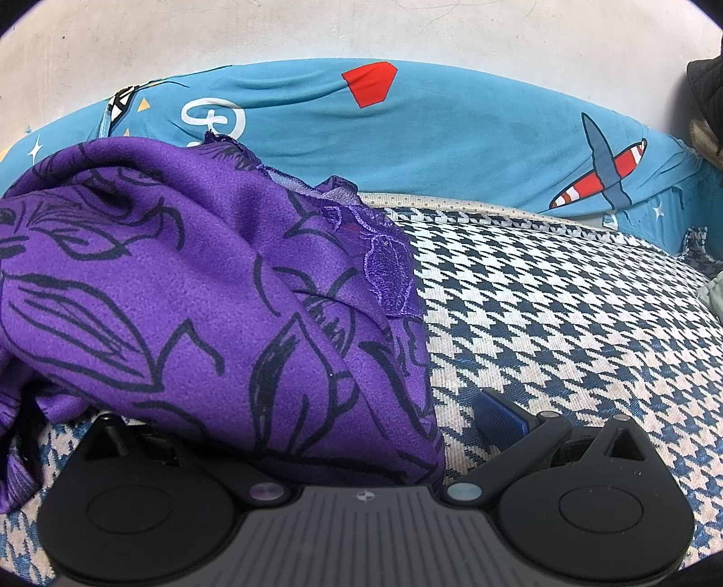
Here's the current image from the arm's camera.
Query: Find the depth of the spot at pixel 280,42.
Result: 0.320 meters.
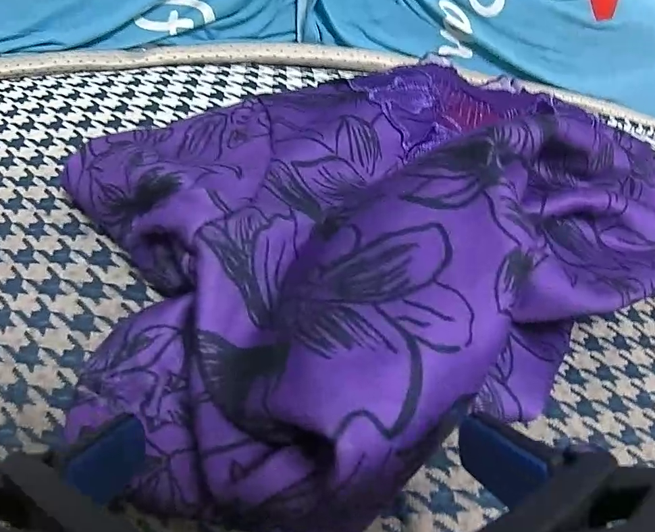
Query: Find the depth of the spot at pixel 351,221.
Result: 0.210 meters.
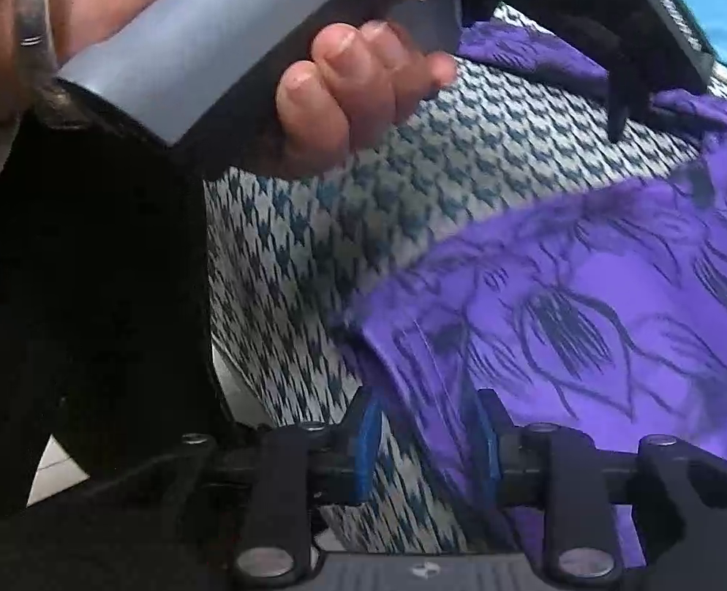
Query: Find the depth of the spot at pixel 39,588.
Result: 0.049 meters.
